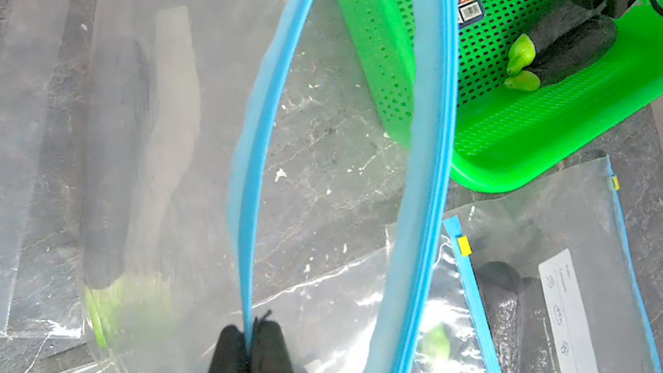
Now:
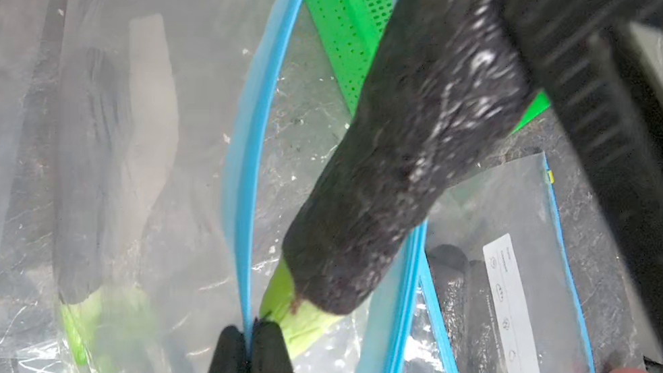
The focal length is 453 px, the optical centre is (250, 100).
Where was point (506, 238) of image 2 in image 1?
[565, 254]
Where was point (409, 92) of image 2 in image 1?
moved
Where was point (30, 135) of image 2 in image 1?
[55, 156]
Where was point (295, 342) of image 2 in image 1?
moved
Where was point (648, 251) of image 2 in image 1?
moved
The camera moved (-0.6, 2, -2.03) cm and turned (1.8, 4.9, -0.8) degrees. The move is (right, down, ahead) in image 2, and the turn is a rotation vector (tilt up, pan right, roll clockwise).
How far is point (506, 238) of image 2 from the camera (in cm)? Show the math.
In image 1: (565, 254)
Lens distortion: small, but non-square pixels can throw off triangulation
Estimated depth: about 45.3 cm
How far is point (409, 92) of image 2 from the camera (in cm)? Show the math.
In image 1: it moved, so can't triangulate
Estimated depth: about 8.2 cm
